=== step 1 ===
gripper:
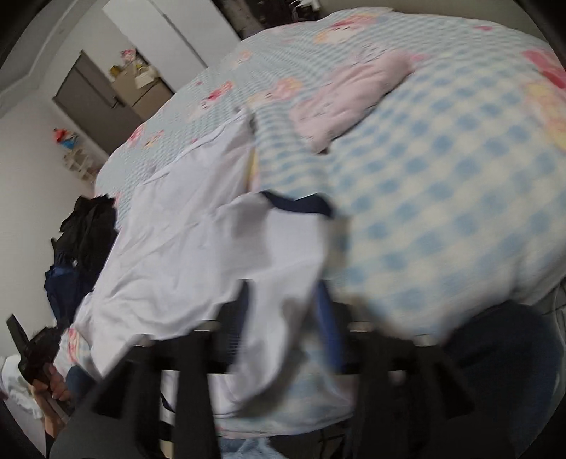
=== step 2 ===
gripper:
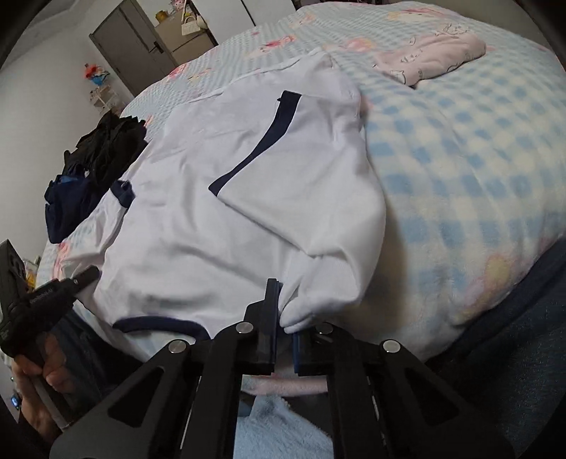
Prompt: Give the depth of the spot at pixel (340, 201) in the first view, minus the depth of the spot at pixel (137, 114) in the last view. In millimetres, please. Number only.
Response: -597

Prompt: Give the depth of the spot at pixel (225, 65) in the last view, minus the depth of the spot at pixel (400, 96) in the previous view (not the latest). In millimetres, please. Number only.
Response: 446

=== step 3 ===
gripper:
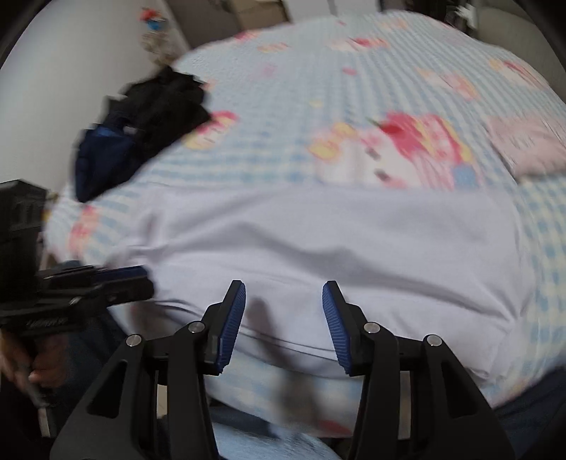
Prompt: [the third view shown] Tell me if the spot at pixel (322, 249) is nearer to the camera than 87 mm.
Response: Nope.

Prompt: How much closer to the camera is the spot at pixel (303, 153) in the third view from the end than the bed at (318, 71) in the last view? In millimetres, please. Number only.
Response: 152

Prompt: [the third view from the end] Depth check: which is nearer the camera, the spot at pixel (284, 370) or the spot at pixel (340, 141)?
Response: spot at pixel (284, 370)

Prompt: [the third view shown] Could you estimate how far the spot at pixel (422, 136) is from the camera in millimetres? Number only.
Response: 204

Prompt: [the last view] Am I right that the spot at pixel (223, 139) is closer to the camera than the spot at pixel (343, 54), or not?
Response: Yep.

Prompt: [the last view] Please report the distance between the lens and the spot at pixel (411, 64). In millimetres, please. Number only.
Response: 328

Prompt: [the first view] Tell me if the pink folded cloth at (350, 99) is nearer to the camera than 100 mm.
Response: Nope.

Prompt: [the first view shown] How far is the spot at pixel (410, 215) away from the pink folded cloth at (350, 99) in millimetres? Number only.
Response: 166

